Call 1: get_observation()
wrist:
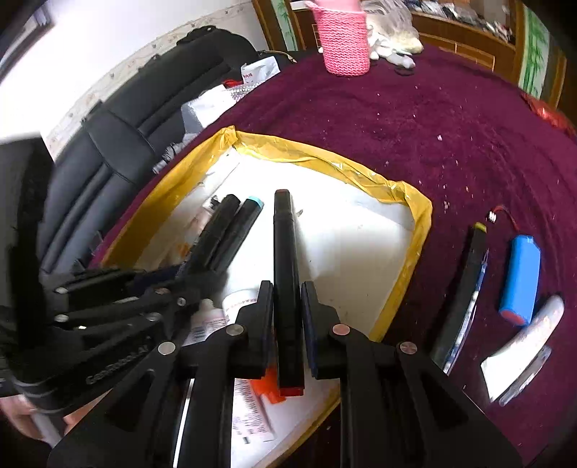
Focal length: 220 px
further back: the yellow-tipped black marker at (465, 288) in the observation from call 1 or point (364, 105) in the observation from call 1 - point (364, 105) in the observation from call 1
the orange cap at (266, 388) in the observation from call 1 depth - 10 centimetres
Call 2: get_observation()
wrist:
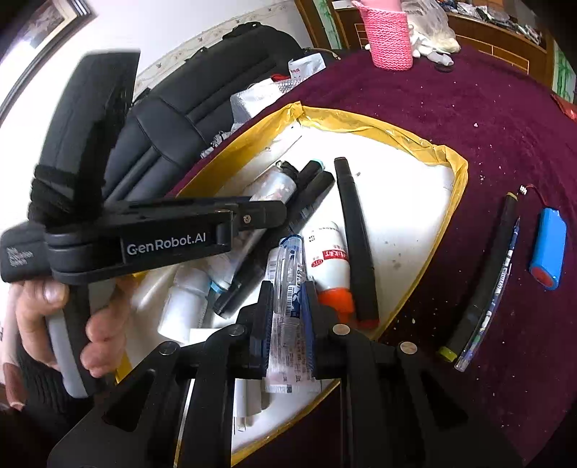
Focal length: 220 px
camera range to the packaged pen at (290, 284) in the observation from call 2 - 13 centimetres
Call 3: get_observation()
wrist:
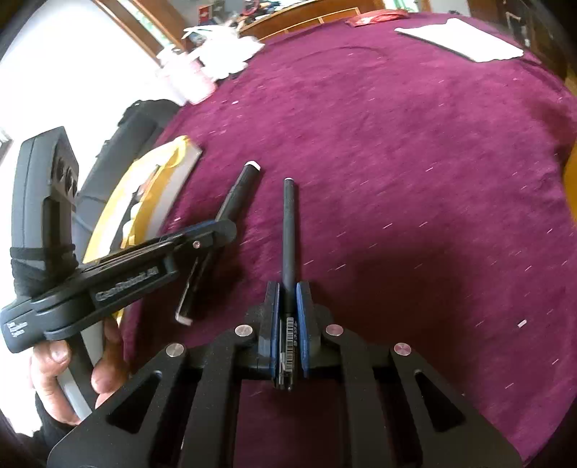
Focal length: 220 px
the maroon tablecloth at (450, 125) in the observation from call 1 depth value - 19 centimetres
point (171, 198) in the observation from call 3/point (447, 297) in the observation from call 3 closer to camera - point (447, 297) in the observation from call 3
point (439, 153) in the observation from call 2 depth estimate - 12 centimetres
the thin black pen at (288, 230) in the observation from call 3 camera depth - 15 centimetres
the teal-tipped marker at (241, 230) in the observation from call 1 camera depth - 17 centimetres
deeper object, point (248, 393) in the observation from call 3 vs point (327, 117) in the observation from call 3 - point (327, 117) in the observation from call 3
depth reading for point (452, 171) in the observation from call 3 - 11 centimetres
